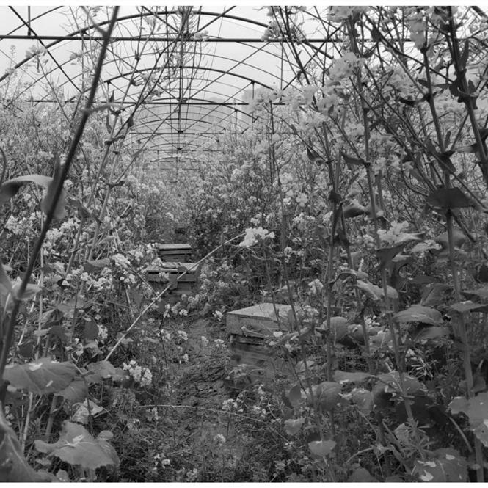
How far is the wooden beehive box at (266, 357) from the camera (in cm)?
296.9
